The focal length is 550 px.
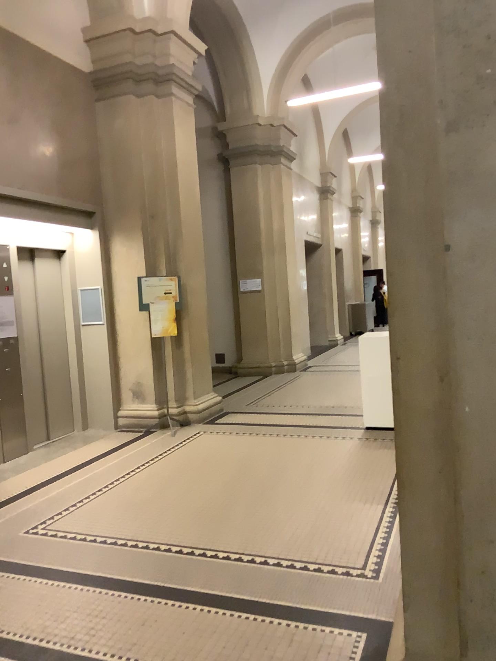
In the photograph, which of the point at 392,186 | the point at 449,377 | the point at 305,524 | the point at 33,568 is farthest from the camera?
the point at 305,524

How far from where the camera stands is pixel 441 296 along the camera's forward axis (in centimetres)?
155

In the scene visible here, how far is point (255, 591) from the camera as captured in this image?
2814mm

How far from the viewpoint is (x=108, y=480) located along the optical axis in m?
4.64

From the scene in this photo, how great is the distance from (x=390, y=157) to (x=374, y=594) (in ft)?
6.98

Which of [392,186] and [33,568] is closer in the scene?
[392,186]

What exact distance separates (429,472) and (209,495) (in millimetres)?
2772

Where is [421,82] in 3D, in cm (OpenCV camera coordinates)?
(53, -73, 167)

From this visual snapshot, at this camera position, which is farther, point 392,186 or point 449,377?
point 392,186

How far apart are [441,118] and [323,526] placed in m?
2.72

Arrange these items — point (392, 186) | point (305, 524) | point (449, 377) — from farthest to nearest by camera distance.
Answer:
point (305, 524), point (392, 186), point (449, 377)

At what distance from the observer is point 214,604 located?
2.71 metres

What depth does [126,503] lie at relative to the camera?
411 centimetres

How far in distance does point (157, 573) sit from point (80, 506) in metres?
1.29

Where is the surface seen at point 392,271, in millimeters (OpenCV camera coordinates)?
(477, -171, 1791)

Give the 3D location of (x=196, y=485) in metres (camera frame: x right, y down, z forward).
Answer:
(-0.41, 1.31, 4.43)

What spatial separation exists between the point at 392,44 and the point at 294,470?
3.63 m

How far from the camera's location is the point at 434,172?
5.31 feet

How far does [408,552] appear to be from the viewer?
1.83 m

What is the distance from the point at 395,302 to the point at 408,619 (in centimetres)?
108

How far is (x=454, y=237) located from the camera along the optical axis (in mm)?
1499

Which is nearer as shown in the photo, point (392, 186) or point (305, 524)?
point (392, 186)

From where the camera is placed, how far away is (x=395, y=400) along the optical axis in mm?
1873
